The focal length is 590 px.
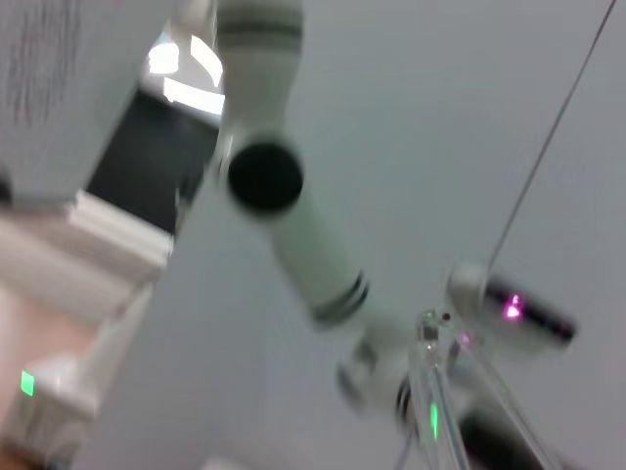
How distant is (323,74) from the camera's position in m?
0.814

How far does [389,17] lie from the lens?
814 millimetres

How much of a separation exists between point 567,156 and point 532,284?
0.582 ft

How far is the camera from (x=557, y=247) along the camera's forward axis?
785 mm

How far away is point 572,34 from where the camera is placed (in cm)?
79.9

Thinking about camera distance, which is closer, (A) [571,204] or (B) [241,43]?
(B) [241,43]

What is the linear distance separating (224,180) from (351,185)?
375mm

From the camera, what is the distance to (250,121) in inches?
18.81

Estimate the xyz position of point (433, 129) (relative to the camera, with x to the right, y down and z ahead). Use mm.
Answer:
(155, -144, 804)

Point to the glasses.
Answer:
[432,391]

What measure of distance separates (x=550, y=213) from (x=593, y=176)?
0.248 ft

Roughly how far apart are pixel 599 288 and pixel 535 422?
0.633ft

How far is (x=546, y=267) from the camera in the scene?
30.85 inches

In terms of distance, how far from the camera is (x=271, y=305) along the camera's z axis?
0.794 meters

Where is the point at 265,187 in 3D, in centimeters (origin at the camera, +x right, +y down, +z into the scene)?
(-4.1, -3.7, 44.9)

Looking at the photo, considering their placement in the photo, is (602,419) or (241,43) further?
(602,419)

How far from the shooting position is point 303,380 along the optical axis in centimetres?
78.6
